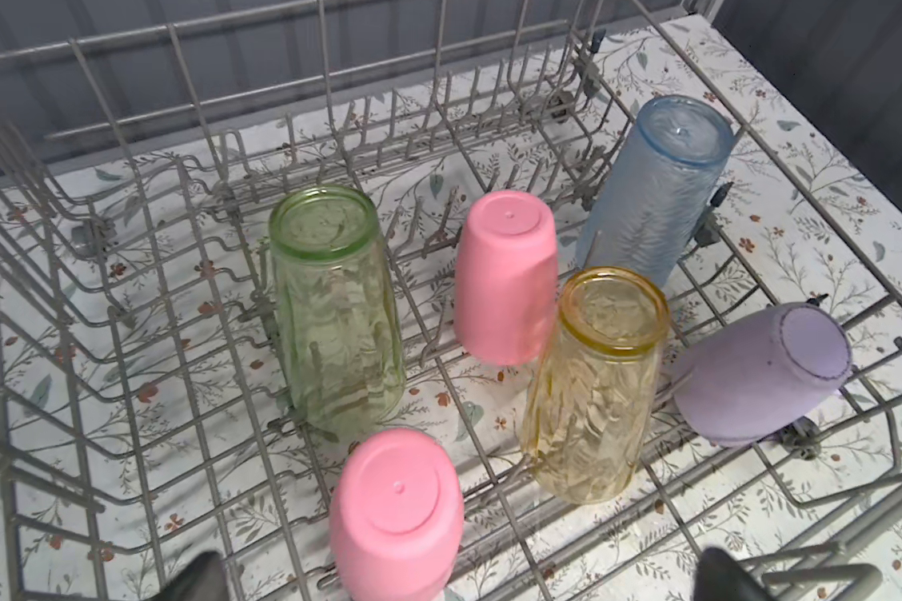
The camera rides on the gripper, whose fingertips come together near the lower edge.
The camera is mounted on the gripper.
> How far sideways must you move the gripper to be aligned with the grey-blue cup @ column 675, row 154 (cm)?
14.5 centimeters right
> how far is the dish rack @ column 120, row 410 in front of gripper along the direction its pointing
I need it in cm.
Approx. 26.0 centimeters
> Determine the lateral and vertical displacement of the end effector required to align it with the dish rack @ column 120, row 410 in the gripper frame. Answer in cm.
25.2 centimeters left, then 18.0 centimeters down
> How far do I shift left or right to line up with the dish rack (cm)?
25.2 centimeters left
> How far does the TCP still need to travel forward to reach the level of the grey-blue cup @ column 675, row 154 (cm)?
Approx. 28.4 centimeters
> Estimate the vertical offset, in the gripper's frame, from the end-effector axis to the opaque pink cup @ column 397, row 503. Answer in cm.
12.1 centimeters down
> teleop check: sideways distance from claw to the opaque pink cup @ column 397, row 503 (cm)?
2.7 centimeters left
